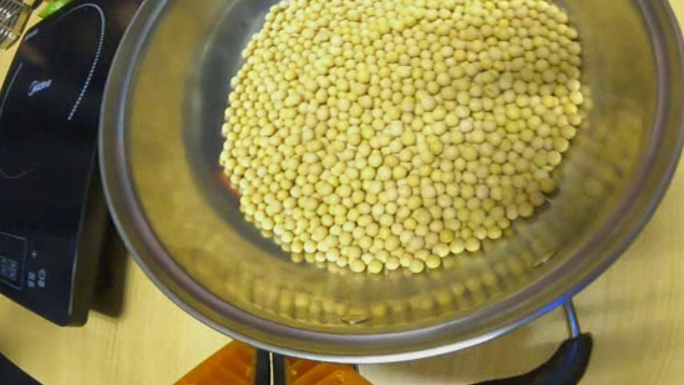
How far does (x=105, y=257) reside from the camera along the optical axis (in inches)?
10.31

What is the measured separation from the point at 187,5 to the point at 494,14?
17.0cm

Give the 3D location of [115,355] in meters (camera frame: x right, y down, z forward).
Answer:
(-0.161, 0.145, 0.240)

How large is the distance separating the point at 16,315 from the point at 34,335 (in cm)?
4.6

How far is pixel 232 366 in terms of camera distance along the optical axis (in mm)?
109

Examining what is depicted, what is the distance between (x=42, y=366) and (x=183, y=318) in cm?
20.9

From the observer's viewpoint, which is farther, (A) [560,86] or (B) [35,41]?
(B) [35,41]

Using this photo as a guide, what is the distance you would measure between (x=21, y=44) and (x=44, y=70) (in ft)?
0.430

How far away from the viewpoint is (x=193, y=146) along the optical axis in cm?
21.2

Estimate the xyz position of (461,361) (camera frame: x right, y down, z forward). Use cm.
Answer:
(6.0, 9.1, 16.9)

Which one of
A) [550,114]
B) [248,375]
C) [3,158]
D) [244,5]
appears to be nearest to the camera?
[248,375]

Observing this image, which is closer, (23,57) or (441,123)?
(441,123)

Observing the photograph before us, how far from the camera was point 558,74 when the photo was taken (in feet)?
0.508

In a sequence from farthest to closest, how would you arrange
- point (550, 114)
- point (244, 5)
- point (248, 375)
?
point (244, 5), point (550, 114), point (248, 375)

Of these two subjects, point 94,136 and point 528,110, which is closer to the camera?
point 528,110

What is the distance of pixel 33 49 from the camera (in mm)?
315

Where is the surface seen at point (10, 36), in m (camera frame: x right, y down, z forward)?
(-0.566, -0.303, 0.461)

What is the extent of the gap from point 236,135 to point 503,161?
14.1cm

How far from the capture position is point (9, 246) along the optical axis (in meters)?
0.247

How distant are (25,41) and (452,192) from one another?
49.5 cm

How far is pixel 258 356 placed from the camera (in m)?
0.115

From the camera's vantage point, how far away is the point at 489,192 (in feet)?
0.517

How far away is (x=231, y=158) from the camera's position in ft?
0.697
